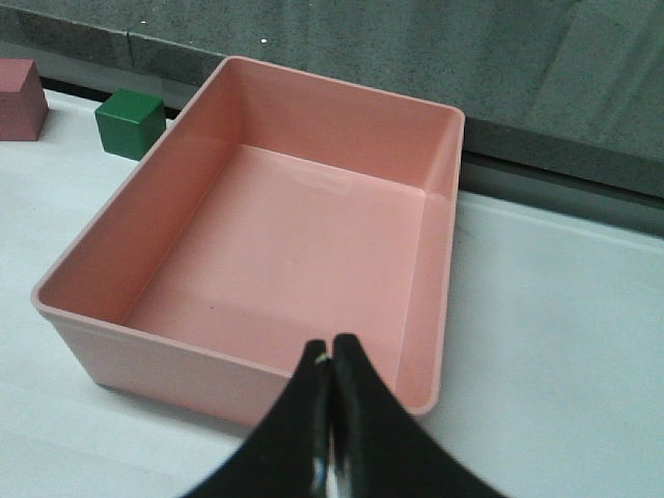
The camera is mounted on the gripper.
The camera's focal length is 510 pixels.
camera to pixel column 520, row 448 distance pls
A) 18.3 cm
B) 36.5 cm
B)
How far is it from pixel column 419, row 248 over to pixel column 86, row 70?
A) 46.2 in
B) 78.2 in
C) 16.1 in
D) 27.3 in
C)
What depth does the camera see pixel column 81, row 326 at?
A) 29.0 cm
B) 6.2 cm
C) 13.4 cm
A)
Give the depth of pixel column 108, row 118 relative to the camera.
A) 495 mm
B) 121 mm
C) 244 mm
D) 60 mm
A)
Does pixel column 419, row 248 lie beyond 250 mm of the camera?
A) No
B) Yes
B)
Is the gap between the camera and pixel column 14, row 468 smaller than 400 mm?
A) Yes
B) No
A)
